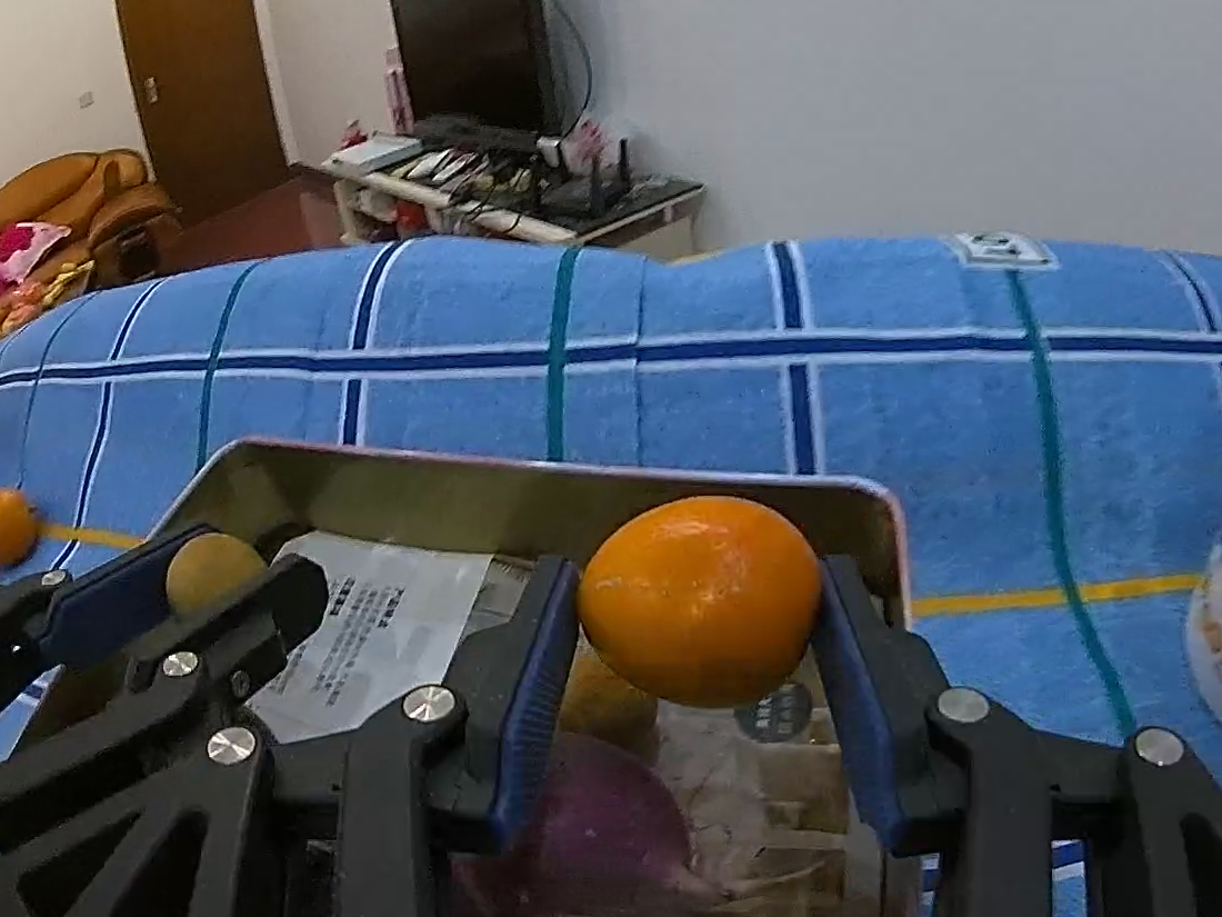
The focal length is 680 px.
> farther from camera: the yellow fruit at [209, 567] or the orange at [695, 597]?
the yellow fruit
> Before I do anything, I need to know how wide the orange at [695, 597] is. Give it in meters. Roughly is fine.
0.04 m
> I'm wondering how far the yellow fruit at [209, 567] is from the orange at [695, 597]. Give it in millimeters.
108 mm
